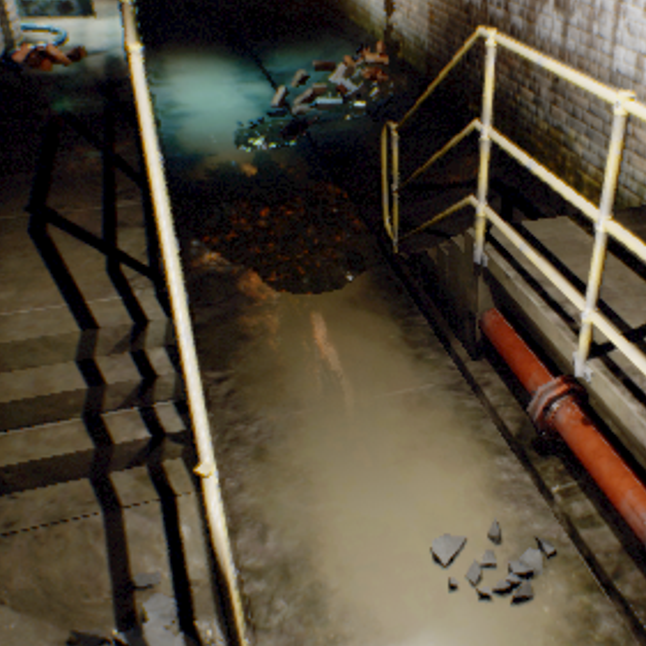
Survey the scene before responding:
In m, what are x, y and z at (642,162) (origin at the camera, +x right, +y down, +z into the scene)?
(2.25, -1.13, 4.87)

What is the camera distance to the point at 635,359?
9.50ft

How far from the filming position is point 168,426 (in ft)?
12.2

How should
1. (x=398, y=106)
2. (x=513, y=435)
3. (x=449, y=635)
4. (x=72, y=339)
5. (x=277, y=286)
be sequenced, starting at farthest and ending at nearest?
(x=398, y=106) > (x=277, y=286) > (x=513, y=435) > (x=72, y=339) > (x=449, y=635)

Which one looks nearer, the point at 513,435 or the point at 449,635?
the point at 449,635

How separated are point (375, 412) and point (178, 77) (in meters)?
8.75

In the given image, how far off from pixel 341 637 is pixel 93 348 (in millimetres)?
1866

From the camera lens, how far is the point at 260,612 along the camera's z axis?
3.53 metres

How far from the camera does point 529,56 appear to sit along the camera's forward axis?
3395mm

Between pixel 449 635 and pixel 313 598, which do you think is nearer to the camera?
pixel 449 635

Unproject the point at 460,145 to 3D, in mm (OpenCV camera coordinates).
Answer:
(1480, -1840, 7570)

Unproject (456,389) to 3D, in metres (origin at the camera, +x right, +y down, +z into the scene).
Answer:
(0.92, 0.45, 4.85)

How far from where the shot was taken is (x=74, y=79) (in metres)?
7.94

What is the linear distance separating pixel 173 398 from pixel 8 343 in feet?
2.59

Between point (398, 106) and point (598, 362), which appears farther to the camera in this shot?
point (398, 106)

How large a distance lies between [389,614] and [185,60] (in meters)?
11.2

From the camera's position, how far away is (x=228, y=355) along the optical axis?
538 centimetres

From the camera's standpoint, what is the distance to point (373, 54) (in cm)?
1015

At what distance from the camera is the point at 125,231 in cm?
484

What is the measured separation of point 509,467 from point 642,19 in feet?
10.1

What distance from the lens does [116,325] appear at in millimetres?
3894

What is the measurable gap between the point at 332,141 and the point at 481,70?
2119 mm

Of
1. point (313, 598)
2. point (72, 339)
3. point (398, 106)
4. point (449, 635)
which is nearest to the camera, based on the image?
point (449, 635)
